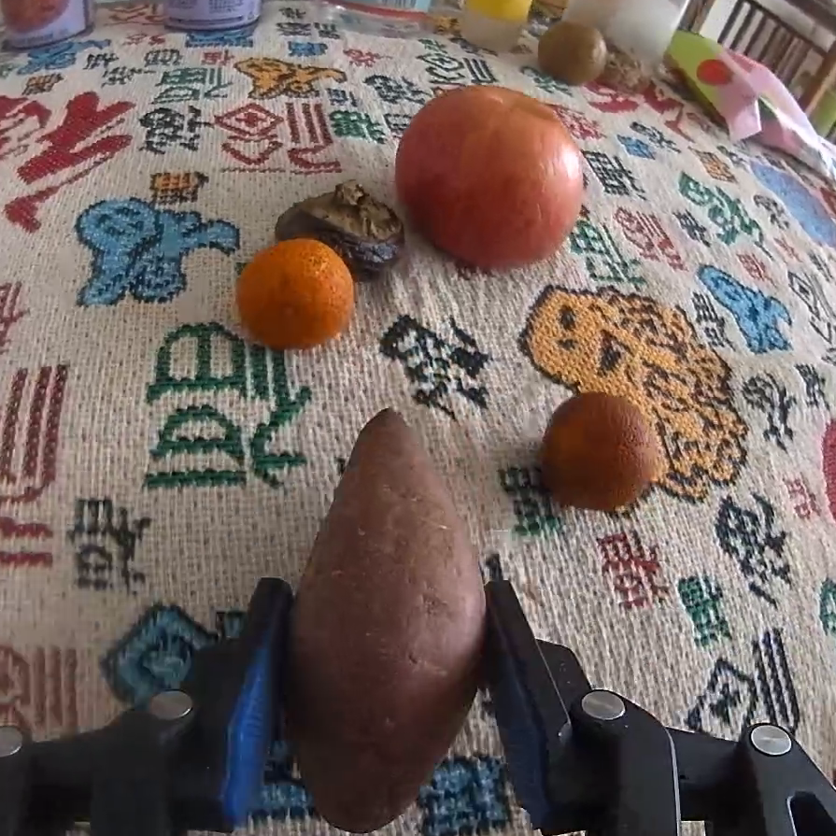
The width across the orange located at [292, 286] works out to 0.03 metres.
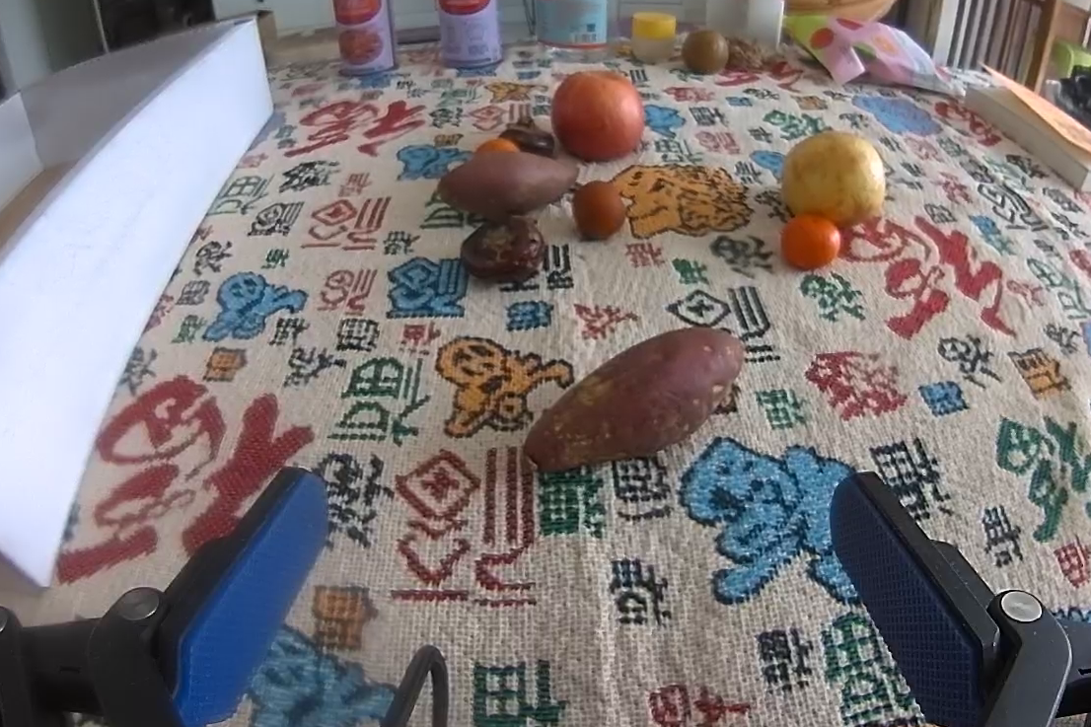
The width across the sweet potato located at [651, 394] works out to 0.04 metres.
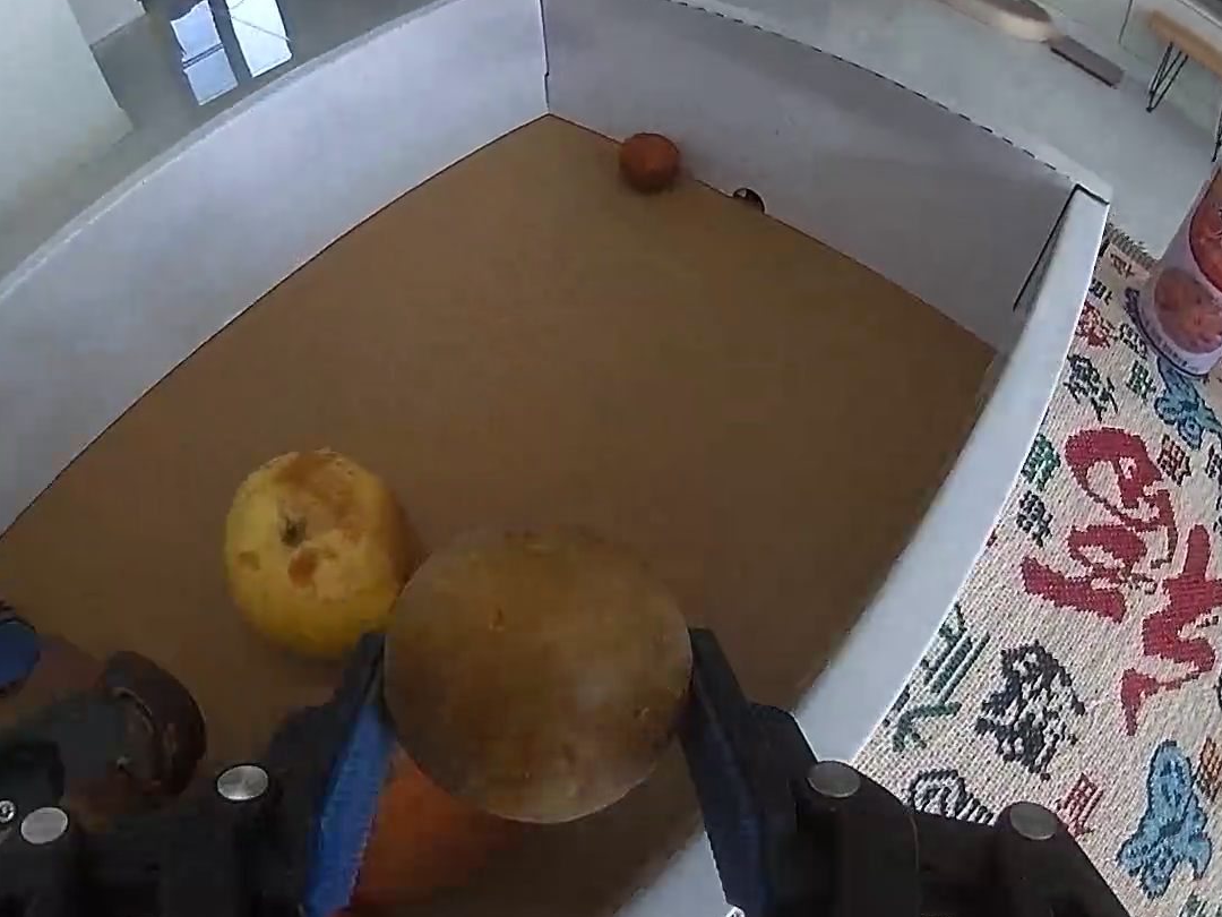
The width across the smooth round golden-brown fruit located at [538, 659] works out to 0.05 metres.
